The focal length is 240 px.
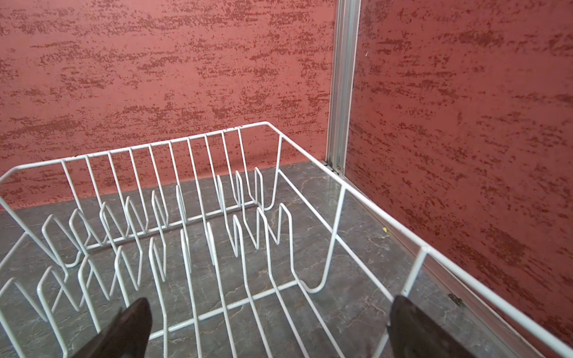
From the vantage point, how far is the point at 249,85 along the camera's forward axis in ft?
1.50

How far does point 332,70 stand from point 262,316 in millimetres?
439

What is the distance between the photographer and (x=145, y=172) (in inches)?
18.17

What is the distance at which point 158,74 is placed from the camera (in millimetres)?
397

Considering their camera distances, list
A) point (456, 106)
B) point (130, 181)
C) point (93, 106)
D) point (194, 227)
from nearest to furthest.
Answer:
point (456, 106) < point (194, 227) < point (93, 106) < point (130, 181)

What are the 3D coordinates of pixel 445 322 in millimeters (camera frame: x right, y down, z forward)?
(146, 124, 242)

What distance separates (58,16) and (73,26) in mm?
20

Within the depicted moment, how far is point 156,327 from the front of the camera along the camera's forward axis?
8.92 inches

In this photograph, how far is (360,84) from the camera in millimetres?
475

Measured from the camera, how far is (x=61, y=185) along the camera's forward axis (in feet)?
1.39

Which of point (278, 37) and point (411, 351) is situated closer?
point (411, 351)

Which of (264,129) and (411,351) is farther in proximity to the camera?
(264,129)

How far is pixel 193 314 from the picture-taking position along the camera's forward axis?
24.0cm

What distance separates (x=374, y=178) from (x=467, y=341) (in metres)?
0.28

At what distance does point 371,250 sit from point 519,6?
0.868 ft

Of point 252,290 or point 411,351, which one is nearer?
point 411,351

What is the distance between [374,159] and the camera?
0.47 m

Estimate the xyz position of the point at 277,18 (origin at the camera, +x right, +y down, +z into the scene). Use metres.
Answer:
(-0.018, -0.266, 0.427)

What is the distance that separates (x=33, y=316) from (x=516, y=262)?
1.652 feet

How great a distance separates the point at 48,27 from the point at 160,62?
0.15m

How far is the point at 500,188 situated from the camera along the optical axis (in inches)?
10.93

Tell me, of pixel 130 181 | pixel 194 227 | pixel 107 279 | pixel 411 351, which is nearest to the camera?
pixel 411 351

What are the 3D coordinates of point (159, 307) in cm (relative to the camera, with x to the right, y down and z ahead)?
(-13.3, 12.4, 24.4)
